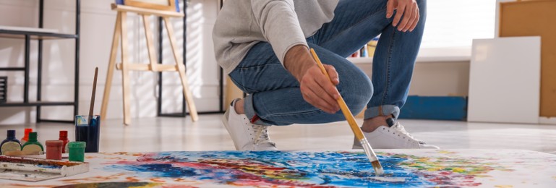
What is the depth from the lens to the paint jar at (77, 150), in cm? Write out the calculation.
Opposite edges: (76, 141), (76, 161)
Physical span across the view ≈ 4.0 cm
Apparent span = 161 − 141 = 20 px
Focal length ≈ 640 px
Depth = focal length × physical span ÷ apparent span = 640 × 4.0 ÷ 20 = 128.0 cm
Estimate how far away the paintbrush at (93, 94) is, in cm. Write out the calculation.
Opposite edges: (97, 66), (90, 122)
Physical span across the view ≈ 13.4 cm
Apparent span = √((97 − 90)² + (122 − 66)²) = 56 px
Depth = focal length × physical span ÷ apparent span = 640 × 13.4 ÷ 56 = 153.1 cm
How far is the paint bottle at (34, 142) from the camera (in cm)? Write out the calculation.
Opposite edges: (21, 147), (43, 147)
Physical span across the view ≈ 5.2 cm
Apparent span = 43 − 21 = 22 px
Depth = focal length × physical span ÷ apparent span = 640 × 5.2 ÷ 22 = 151.3 cm
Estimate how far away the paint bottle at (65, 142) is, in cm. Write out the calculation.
Opposite edges: (62, 130), (65, 152)
Physical span across the view ≈ 5.7 cm
Apparent span = √((65 − 62)² + (152 − 130)²) = 22 px
Depth = focal length × physical span ÷ apparent span = 640 × 5.7 ÷ 22 = 165.8 cm
